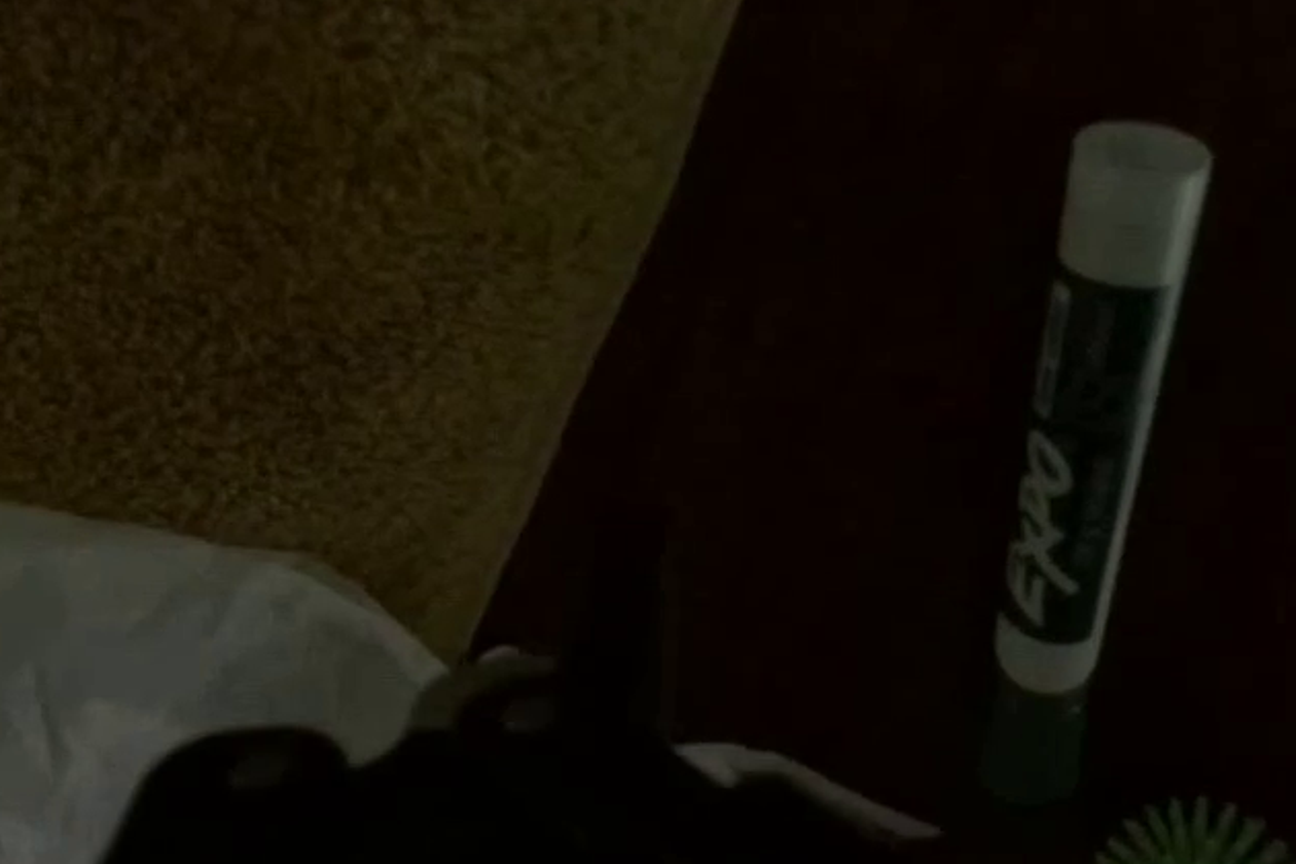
I need the width of the marker. Report lengths in m. Format: JSON -> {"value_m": 0.017}
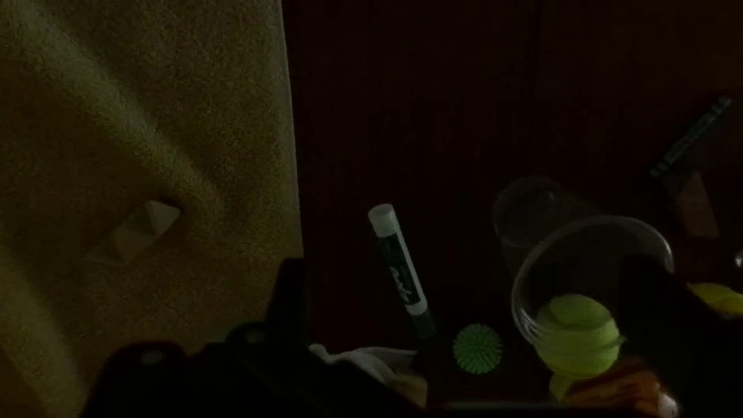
I need the width of the small green spiky ball near x=478, y=347. Report lengths in m. Format: JSON -> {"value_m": 0.041}
